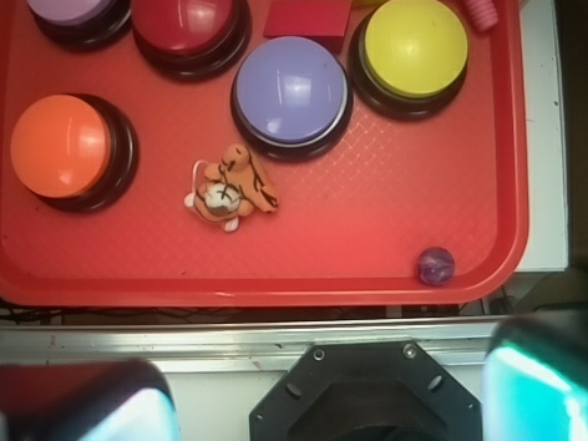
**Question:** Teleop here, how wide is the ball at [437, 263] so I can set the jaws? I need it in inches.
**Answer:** Maybe 1.0 in.

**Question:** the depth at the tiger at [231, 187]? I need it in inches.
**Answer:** The tiger at [231, 187] sits about 10.4 in away.

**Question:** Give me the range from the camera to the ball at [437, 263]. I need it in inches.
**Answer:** Around 11.0 in.

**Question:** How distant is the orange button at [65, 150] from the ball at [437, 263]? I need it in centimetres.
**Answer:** 25.7 cm or so.

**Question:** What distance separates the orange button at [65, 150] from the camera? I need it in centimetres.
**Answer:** Roughly 25.8 cm.

